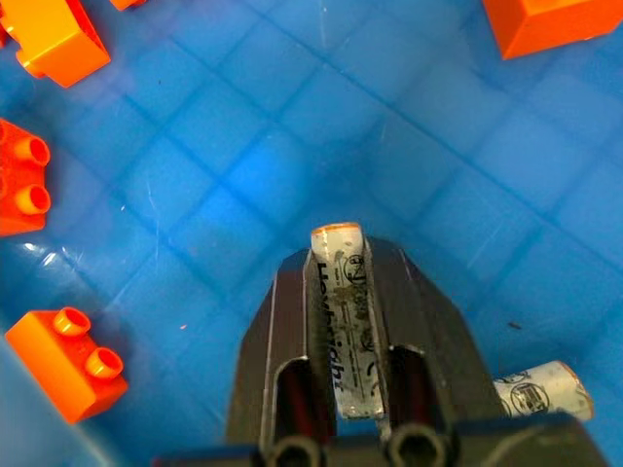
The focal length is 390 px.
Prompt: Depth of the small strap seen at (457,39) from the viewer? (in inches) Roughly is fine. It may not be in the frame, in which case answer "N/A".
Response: N/A

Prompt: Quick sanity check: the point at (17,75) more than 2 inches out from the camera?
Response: yes

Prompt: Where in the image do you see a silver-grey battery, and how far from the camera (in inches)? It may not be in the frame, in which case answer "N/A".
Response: (341,322), 4 inches

